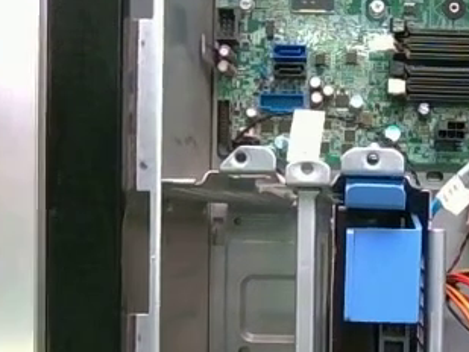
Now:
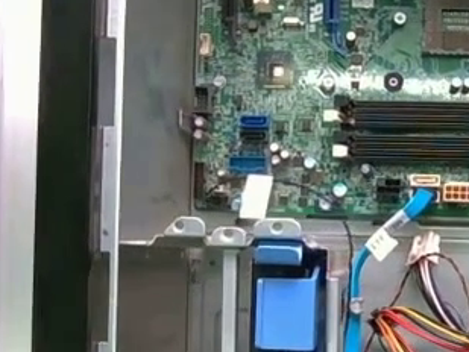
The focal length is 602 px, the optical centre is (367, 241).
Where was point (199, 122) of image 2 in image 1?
[224, 51]
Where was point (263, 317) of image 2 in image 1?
[354, 277]
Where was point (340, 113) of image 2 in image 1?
[395, 41]
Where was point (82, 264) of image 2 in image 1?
[114, 204]
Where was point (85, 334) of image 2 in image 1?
[119, 296]
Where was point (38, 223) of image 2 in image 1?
[52, 149]
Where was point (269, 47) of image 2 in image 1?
out of view
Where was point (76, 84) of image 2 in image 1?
out of view
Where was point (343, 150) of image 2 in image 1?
[401, 86]
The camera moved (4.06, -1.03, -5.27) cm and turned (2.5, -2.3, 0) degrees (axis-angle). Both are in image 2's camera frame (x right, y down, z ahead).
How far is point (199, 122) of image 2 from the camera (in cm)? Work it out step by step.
Same point in image 1: (224, 51)
Lens distortion: small
Corrected for the turn = (224, 51) rotated by (-2.5, 2.3, 0) degrees = (251, 81)
Disparity in x = 251 - 199 = 52 px
Pixels from centre = 251 - 367 = -116 px
Depth = (focal length * move right - pixels from centre * move ahead) / disparity = (602 * 4.06 - (-116) * (-5.27)) / 52 = (2444.12 - 611.32) / 52 = 1832.8 / 52 = 35.2 cm
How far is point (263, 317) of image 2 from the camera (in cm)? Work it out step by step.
Same point in image 1: (354, 277)
Lens distortion: small
Corrected for the turn = (354, 277) rotated by (-2.5, 2.3, 0) degrees = (378, 303)
Disparity in x = 378 - 263 = 115 px
Pixels from centre = 378 - 367 = 11 px
Depth = (focal length * move right - pixels from centre * move ahead) / disparity = (602 * 4.06 - 11 * (-5.27)) / 115 = (2444.12 - (-57.97)) / 115 = 2502.09 / 115 = 21.8 cm
